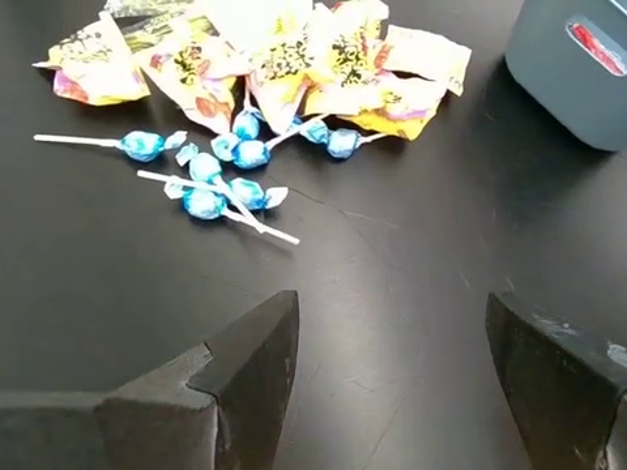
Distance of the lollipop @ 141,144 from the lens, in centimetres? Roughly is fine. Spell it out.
Twenty-eight centimetres.
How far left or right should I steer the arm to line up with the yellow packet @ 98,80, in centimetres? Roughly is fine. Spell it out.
Eighteen centimetres left.
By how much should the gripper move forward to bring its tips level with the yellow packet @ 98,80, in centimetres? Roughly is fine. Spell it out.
Twenty centimetres.
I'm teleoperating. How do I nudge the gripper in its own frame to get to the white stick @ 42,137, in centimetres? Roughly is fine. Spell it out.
Twenty-two centimetres left / two centimetres up / nineteen centimetres forward.
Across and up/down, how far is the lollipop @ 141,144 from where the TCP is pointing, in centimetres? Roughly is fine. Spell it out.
Fifteen centimetres left / two centimetres up.
